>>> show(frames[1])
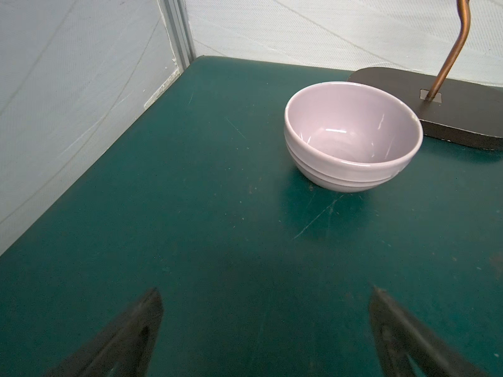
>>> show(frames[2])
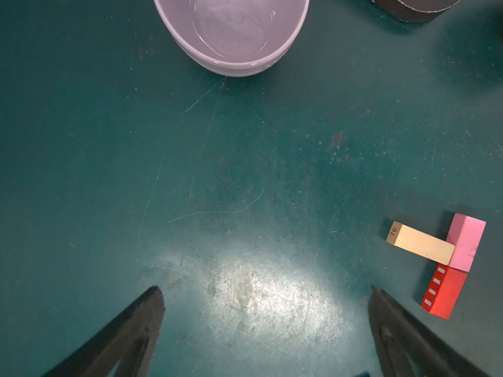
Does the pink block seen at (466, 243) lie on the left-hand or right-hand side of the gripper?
Right.
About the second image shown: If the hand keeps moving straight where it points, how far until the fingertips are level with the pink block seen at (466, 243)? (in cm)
12.6 cm along the approach axis.
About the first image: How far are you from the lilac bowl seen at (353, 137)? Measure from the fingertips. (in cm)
Estimated at 19.1 cm.
